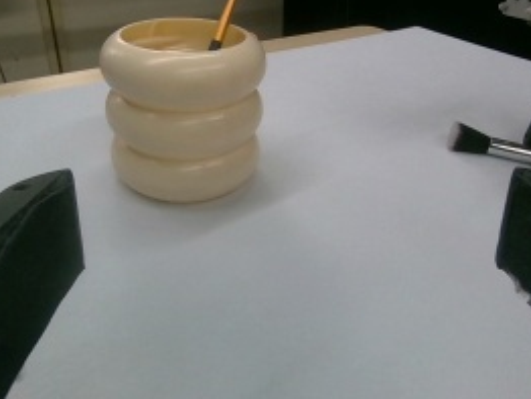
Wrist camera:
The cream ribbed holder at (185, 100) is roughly 95 mm across.
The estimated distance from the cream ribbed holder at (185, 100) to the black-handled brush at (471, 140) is 243 mm.
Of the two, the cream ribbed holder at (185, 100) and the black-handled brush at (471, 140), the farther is the black-handled brush.
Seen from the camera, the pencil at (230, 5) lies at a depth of 291 mm.
